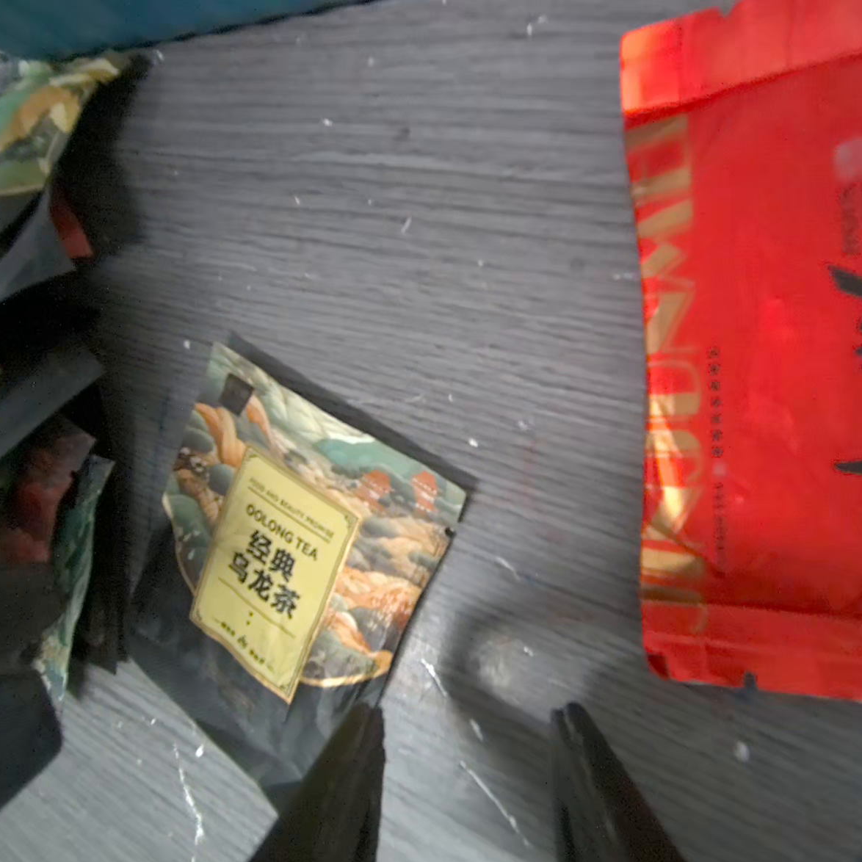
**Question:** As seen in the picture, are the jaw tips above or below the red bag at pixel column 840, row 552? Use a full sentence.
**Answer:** In the picture, the jaw tips are below the red bag at pixel column 840, row 552.

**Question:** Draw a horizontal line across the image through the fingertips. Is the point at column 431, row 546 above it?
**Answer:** Yes.

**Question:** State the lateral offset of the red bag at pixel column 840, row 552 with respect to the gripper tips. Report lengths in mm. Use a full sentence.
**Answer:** Lining my fingers up with the red bag at pixel column 840, row 552 takes a sideways move of 54 mm to the right.

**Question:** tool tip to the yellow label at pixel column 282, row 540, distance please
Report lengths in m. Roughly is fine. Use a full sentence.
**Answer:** The distance separating the yellow label at pixel column 282, row 540 from the fingertips is 0.06 m.

